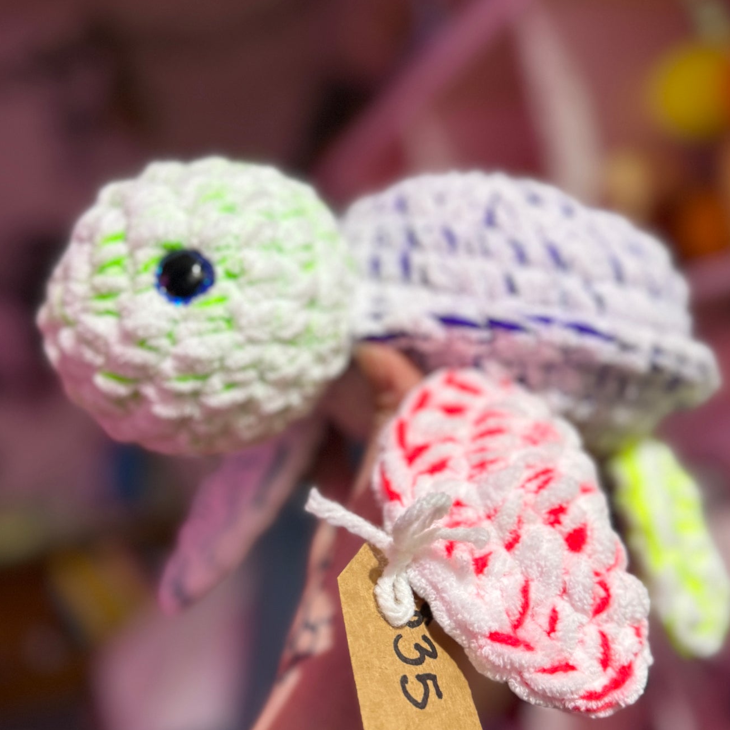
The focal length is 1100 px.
Prompt: Which has the larger distance to the camera, the crochet turtle plush at [436, 288] or the kraft paper price tag at [405, 670]?
Response: the crochet turtle plush

Prompt: What's the crochet turtle plush at [436, 288]'s width in centimetres?
Response: ~17.6 cm

Prompt: Need the yarn knot at [400, 544]'s length. Report lengths in centimetres.
Response: ~5.3 cm

Prompt: What's the z-distance of the yarn knot at [400, 544] from the camera in centimetres?
Response: ~31.9 cm

